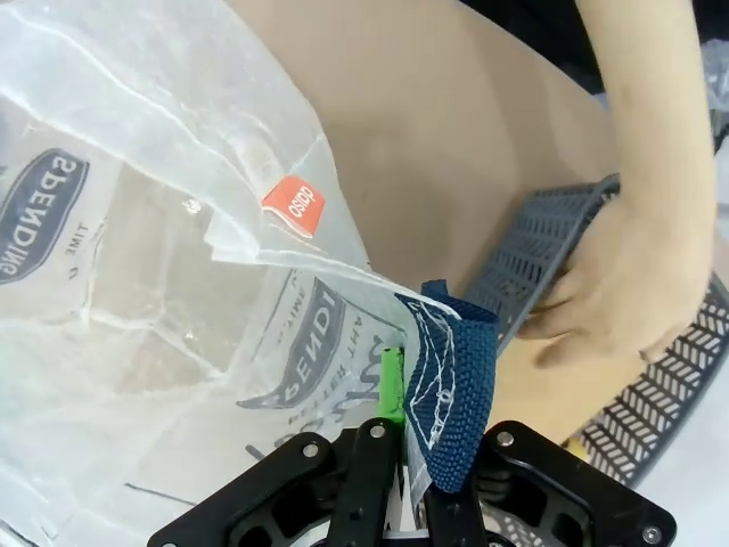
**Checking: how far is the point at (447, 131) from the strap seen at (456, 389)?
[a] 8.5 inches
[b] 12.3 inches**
b

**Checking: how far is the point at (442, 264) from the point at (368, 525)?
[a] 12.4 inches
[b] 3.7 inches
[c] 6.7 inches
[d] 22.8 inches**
a

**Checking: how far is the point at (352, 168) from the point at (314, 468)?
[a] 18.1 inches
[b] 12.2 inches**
b

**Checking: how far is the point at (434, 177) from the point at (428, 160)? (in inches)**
0.6 inches

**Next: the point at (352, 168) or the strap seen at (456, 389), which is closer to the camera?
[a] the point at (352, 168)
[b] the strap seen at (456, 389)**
b

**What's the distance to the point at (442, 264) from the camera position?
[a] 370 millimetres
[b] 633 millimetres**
a

